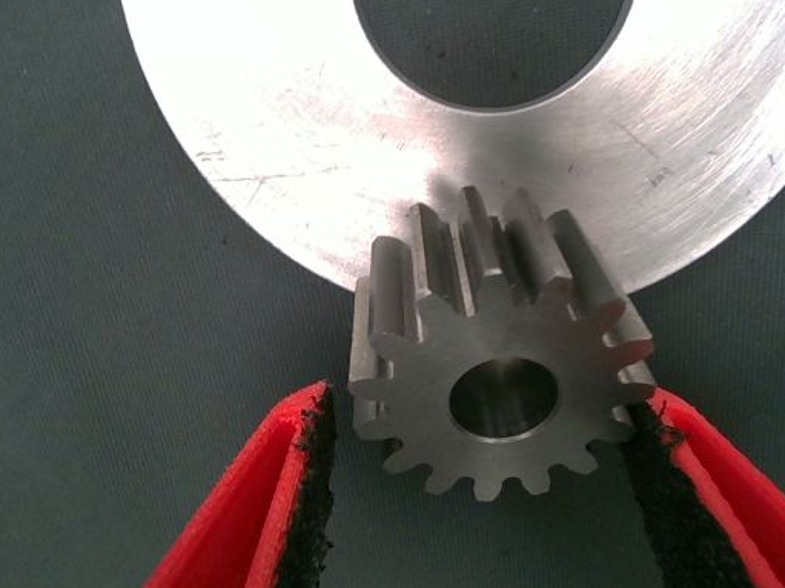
> Drag the round silver metal disc horizontally toward the nearest side edge of the frame. Which of its sides is at the front, left or right?
right
> If the round silver metal disc must leave the photo by the nearest side, which way does it travel, right or left?
right
